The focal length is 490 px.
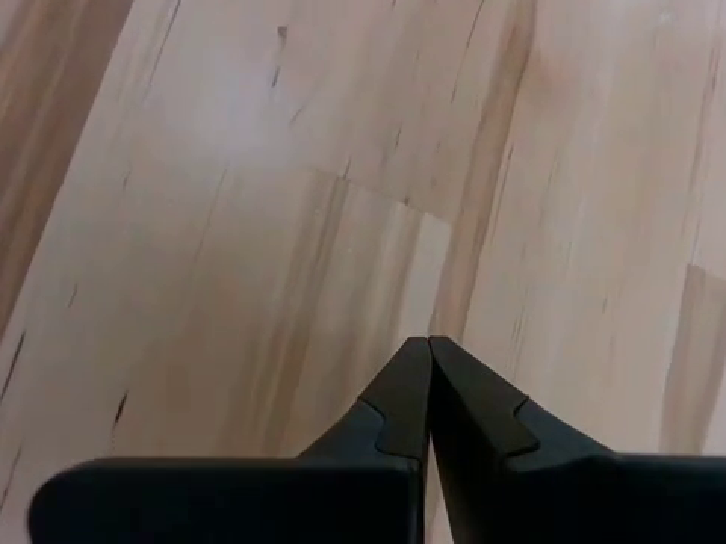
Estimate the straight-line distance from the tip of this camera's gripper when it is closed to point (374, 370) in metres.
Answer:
0.020

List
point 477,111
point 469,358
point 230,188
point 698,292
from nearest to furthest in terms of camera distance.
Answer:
point 469,358, point 230,188, point 477,111, point 698,292

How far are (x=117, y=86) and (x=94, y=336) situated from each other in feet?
0.171

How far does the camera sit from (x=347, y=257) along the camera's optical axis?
0.399ft

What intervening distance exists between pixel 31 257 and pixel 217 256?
35mm

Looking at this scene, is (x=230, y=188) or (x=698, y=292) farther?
(x=698, y=292)

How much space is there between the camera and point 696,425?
166 millimetres

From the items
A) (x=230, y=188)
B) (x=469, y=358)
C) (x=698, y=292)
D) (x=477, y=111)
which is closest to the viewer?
(x=469, y=358)

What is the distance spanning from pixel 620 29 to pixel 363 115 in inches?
3.98

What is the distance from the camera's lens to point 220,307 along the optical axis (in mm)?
110

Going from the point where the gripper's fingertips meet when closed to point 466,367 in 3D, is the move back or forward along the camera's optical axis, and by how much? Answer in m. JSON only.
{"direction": "back", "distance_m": 0.023}

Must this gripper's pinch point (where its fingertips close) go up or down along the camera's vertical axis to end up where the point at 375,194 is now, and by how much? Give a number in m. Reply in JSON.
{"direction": "up", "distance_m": 0.040}

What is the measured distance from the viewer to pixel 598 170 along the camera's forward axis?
15.2cm

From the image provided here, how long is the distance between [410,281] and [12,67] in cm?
9.6

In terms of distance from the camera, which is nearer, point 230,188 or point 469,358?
point 469,358

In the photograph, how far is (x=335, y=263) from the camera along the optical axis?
12.0 cm

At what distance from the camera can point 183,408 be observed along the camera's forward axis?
4.22 inches

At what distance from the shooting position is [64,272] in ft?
0.329

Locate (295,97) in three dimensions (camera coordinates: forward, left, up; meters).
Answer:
(0.118, 0.016, 0.042)

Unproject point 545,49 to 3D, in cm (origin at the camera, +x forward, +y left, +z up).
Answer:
(14.6, -5.6, 6.8)

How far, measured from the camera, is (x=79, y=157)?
102 millimetres

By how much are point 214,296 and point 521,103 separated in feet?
0.335

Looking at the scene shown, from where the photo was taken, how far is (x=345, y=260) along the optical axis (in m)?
0.121

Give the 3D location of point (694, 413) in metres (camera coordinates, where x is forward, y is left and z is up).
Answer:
(0.165, -0.117, -0.050)

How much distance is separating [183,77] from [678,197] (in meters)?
0.161

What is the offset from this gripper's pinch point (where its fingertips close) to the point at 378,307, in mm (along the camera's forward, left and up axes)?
(15, 11, 11)
